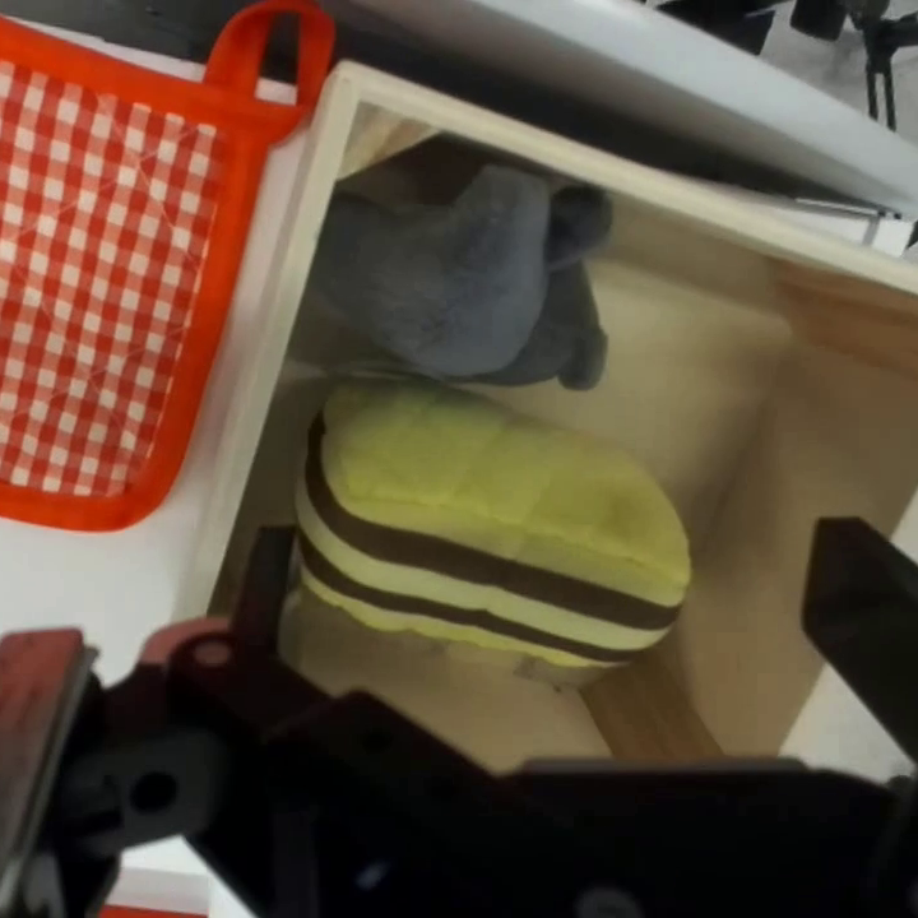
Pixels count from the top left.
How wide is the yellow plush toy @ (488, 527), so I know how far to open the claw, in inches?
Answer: 1.9 in
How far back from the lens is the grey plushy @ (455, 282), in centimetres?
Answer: 16.5 cm
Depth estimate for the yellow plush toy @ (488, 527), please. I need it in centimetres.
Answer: 18.1 cm
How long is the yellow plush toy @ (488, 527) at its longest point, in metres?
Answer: 0.082 m
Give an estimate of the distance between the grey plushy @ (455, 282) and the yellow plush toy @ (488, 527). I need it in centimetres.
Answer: 4.8 cm
